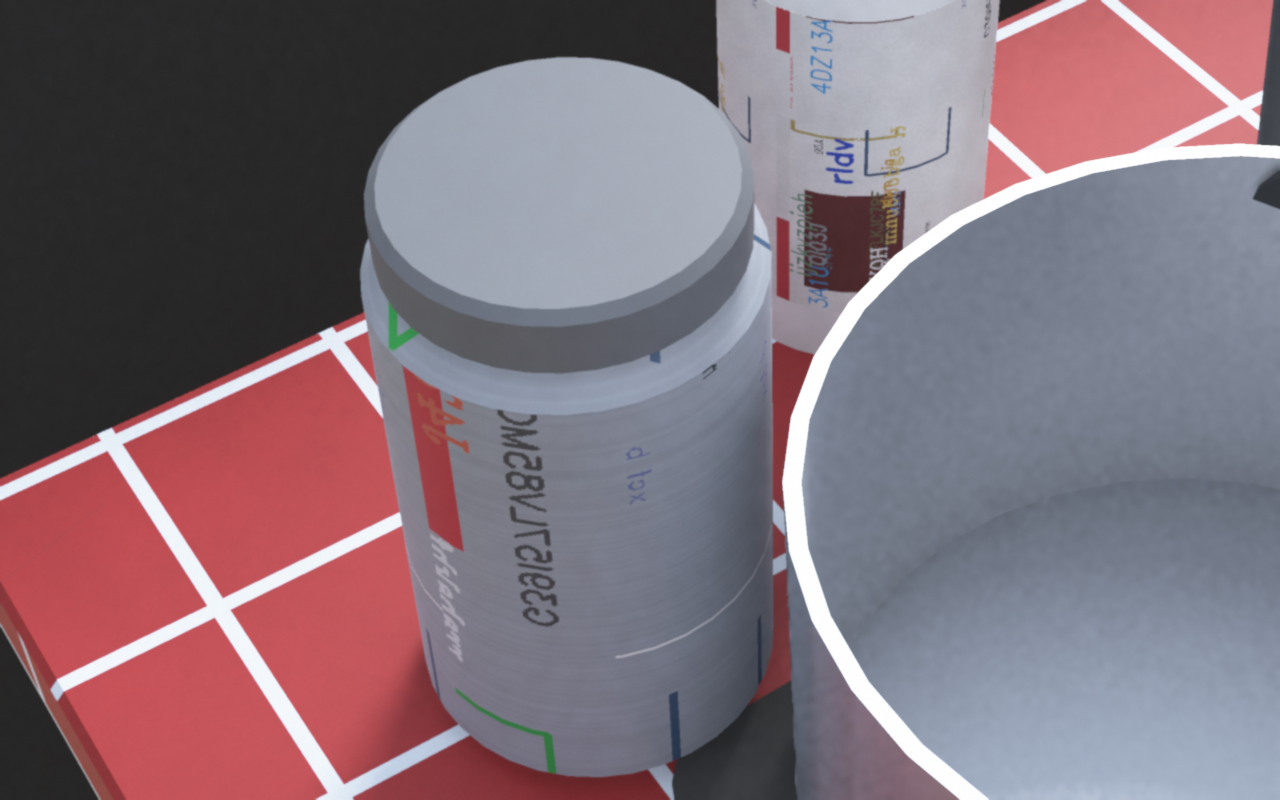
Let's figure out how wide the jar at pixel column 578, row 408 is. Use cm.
6.9cm
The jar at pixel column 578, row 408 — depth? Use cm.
41.6cm
